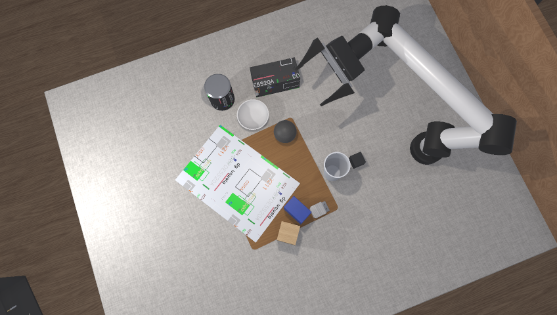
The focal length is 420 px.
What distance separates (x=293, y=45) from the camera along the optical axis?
1.309 metres

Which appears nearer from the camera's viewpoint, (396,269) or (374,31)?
(374,31)

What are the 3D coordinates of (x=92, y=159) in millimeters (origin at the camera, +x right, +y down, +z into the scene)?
(-547, 7, 1233)

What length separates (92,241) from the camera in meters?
1.179

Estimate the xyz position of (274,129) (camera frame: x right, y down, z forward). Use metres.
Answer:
(-0.010, -0.080, 1.196)

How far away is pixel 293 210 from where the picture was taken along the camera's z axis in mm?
1137

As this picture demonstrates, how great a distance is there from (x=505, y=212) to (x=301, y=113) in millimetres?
646

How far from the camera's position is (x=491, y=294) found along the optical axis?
1.974m

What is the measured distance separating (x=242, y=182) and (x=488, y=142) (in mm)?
648

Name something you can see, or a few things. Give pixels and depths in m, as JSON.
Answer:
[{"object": "cup", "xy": [336, 166], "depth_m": 1.213}, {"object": "block", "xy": [297, 210], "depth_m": 1.137}, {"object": "can", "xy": [219, 92], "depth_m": 1.159}, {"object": "box", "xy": [275, 77], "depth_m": 1.205}]

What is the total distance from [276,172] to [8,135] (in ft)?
5.587

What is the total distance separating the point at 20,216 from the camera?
6.828 ft

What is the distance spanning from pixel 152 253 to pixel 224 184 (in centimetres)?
27.7

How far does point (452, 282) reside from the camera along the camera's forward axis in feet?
3.752

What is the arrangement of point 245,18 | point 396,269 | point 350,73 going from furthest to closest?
point 245,18 > point 396,269 > point 350,73

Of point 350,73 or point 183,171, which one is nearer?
point 350,73

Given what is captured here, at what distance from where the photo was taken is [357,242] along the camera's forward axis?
3.841 ft

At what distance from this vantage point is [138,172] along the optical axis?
1.223 m
